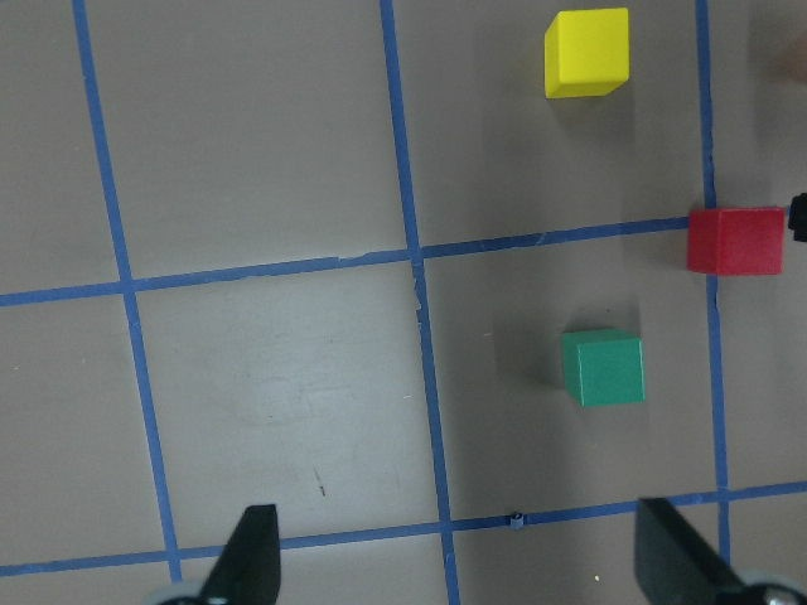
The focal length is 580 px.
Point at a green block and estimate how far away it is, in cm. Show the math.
Position in the image: (603, 364)
Opposite edges: (564, 370), (642, 364)
Size in the image = √((642 − 564)² + (370 − 364)²) = 78 px
Real size ≈ 6.0 cm
Distance from the camera = focal length × real size ÷ size in the image = 580 × 6.0 ÷ 78 = 44.6 cm
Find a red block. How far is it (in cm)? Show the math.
Position in the image: (733, 240)
Opposite edges: (736, 208), (736, 275)
Size in the image = 275 − 208 = 67 px
Real size ≈ 4.9 cm
Distance from the camera = focal length × real size ÷ size in the image = 580 × 4.9 ÷ 67 = 42.4 cm
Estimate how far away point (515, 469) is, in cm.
50.2
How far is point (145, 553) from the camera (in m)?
0.51
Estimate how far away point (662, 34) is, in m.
0.46
